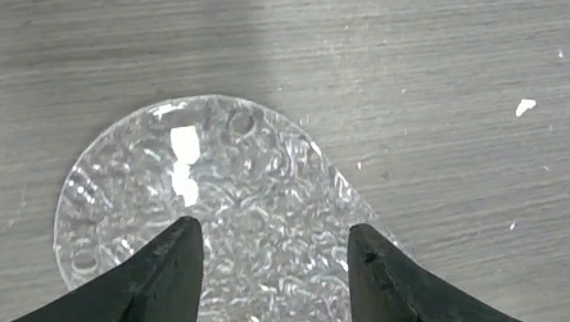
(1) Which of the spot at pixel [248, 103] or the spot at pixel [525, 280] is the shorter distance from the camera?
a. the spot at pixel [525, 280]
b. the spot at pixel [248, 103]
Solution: b
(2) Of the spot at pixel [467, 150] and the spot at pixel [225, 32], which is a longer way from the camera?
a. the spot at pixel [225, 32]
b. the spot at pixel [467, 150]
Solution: b
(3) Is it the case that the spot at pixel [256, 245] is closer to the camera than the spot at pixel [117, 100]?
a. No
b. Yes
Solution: a
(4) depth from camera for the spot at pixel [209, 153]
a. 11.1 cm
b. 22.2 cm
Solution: b
